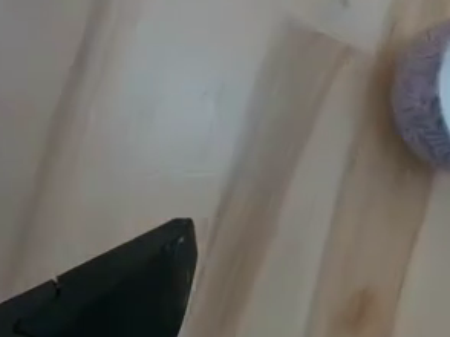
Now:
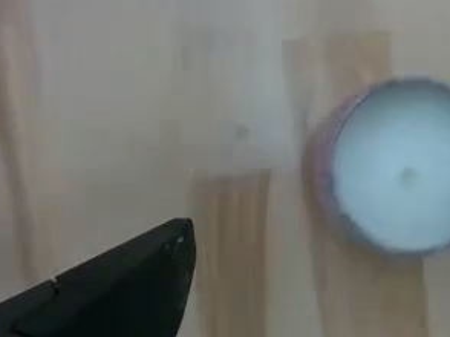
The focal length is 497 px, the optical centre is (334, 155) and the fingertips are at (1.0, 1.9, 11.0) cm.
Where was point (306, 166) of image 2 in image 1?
[381, 59]
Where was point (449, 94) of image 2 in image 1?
out of view
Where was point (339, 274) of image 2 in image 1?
[368, 162]
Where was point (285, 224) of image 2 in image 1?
[345, 98]
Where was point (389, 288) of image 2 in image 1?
[400, 192]
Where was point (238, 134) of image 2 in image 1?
[340, 2]
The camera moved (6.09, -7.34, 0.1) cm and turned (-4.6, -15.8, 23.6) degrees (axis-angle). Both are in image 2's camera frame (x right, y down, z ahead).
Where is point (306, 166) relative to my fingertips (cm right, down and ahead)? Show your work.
In image 1: (381, 59)
Lens distortion: small
Without the rotation = (381, 59) rotated by (4.6, 15.8, -23.6) degrees = (469, -30)
Shift in y = -30 - 166 = -196 px
Pixels from centre = -30 - 155 = -185 px
Depth = (focal length * move down - pixels from centre * move ahead) / shift = (497 * (-7.34) - (-185) * 0.1) / (-196) = (-3647.98 - (-18.5)) / (-196) = -3629.48 / (-196) = 18.5 cm
Right of the camera = (x - centre x) * depth / focal length = (306 - 334) * 18.5 / 497 = -1.0 cm
Down from the camera = (y - centre y) * depth / focal length = (166 - 155) * 18.5 / 497 = 0.4 cm
From the fingertips = (right, down, depth) - fingertips = (-1.0, 0.4, 18.5) - (1.0, 1.9, 11.0) = (-2.0, -1.5, 7.5) cm
Would the fingertips close on that exact spot? no
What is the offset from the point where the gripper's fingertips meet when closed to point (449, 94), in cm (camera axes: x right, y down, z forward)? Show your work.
In image 1: out of view, so can't triangulate
Estimated depth: about 16.3 cm
Right of the camera = (x - centre x) * depth / focal length = (449 - 334) * 16.3 / 497 = 3.8 cm
Down from the camera = (y - centre y) * depth / focal length = (94 - 155) * 16.3 / 497 = -2.0 cm
From the fingertips = (right, down, depth) - fingertips = (3.8, -2.0, 16.3) - (1.0, 1.9, 11.0) = (2.8, -3.9, 5.3) cm
Would the fingertips close on that exact spot? no
